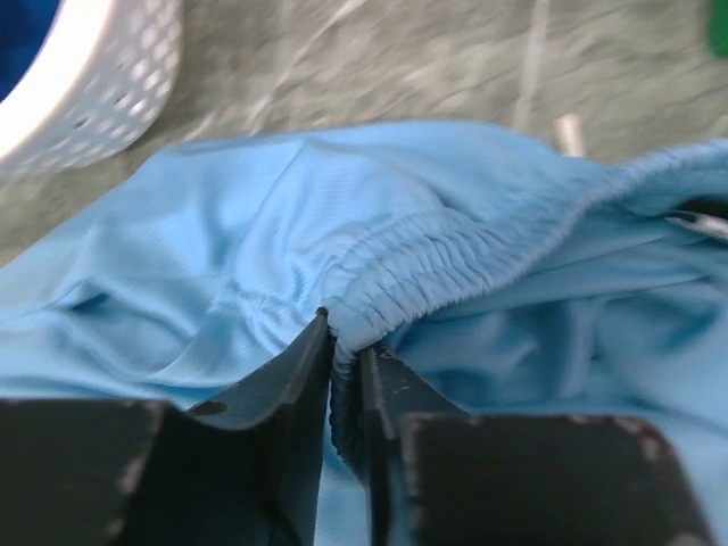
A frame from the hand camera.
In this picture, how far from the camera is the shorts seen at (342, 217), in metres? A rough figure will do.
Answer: In camera coordinates, the shorts seen at (342, 217) has a depth of 0.16 meters.
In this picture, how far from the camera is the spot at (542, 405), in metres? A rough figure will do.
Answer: In camera coordinates, the spot at (542, 405) has a depth of 0.16 meters.
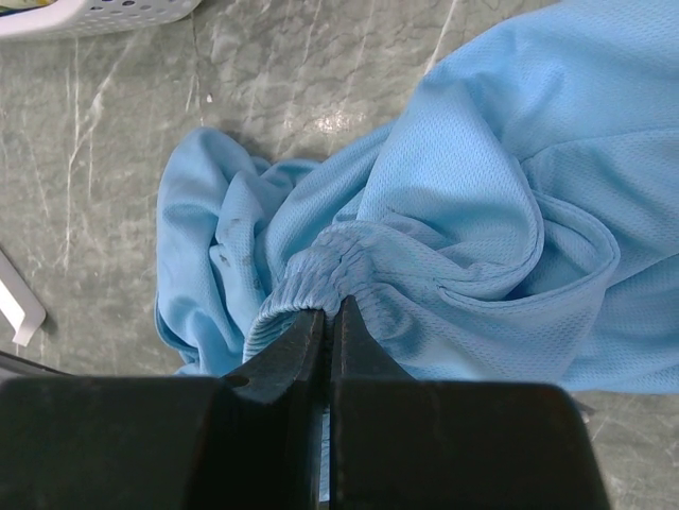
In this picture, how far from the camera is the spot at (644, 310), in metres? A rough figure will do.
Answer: In camera coordinates, the spot at (644, 310) has a depth of 0.17 meters.
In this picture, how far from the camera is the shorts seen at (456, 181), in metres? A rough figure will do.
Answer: In camera coordinates, the shorts seen at (456, 181) has a depth of 0.16 meters.
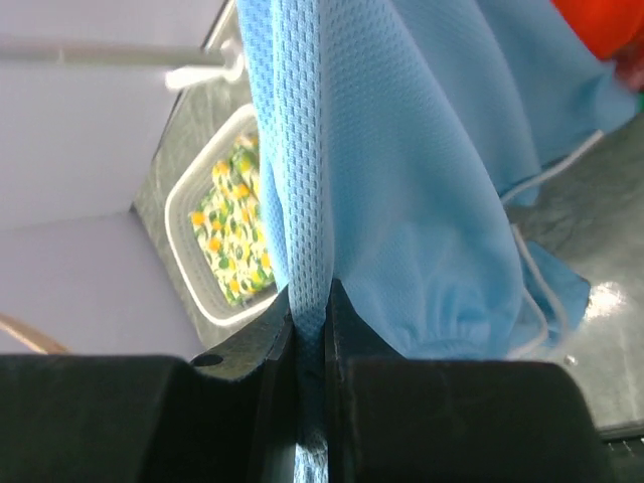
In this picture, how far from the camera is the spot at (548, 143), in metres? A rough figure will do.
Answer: In camera coordinates, the spot at (548, 143) has a depth of 0.32 meters.
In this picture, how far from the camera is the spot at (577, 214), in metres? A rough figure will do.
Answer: In camera coordinates, the spot at (577, 214) has a depth of 0.37 meters.
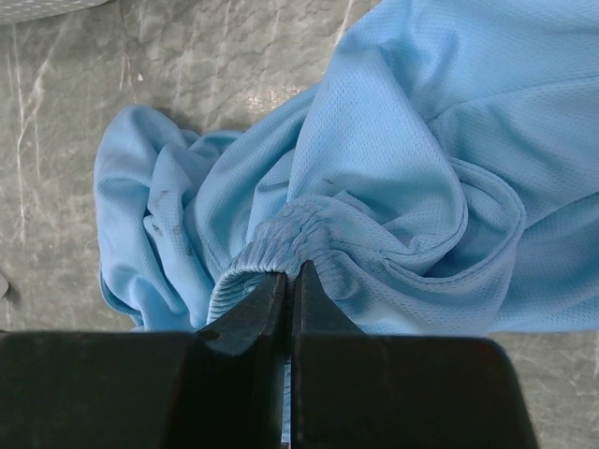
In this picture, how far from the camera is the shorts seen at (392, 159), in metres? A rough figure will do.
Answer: In camera coordinates, the shorts seen at (392, 159) has a depth of 0.16 meters.
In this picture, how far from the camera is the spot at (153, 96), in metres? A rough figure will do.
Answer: In camera coordinates, the spot at (153, 96) has a depth of 0.26 meters.
